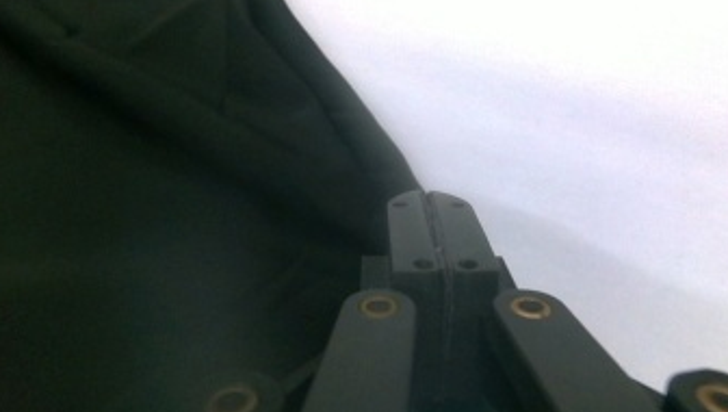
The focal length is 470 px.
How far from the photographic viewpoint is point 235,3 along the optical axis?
0.629ft

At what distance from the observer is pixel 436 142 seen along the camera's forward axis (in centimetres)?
15.0

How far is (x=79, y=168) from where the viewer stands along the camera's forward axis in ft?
0.575

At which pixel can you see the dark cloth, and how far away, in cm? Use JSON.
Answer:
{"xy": [87, 211], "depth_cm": 16.9}

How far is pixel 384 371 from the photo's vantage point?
0.059 m

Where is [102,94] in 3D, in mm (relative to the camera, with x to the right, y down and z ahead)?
(-100, -43, 183)

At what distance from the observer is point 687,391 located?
0.055 metres

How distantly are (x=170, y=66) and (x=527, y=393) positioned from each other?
7.00 inches

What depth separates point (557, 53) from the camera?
158mm

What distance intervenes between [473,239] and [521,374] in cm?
3.1

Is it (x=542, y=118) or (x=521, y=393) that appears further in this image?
(x=542, y=118)

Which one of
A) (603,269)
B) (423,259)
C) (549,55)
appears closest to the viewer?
(423,259)

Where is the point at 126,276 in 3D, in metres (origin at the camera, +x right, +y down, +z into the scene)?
(-0.078, 0.023, 0.157)

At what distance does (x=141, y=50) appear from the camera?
0.188 m

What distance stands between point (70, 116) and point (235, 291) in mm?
98

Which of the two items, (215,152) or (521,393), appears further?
(215,152)

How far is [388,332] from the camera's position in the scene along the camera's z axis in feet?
0.221

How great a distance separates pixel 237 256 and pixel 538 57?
0.406ft
